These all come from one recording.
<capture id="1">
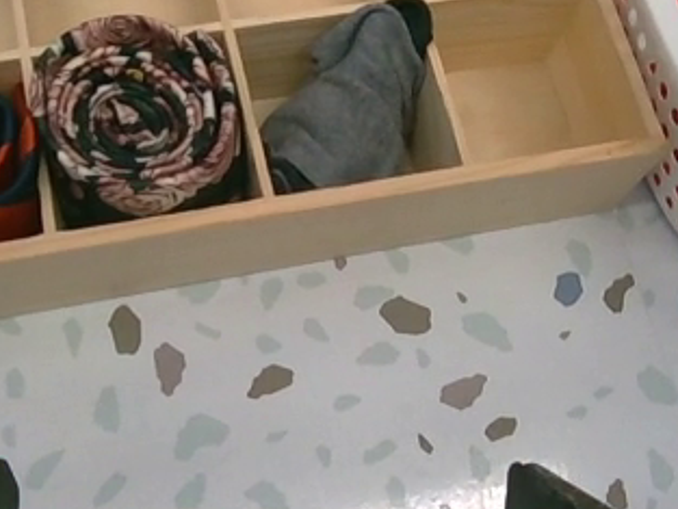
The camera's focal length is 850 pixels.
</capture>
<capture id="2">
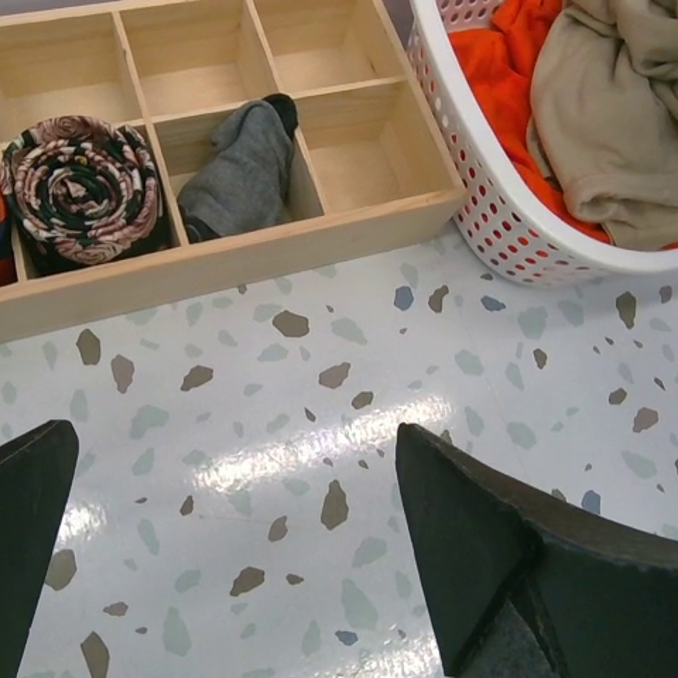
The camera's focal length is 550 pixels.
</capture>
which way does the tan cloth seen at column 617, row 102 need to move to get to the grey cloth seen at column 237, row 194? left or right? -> Left
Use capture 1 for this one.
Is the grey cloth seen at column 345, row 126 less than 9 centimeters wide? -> Yes
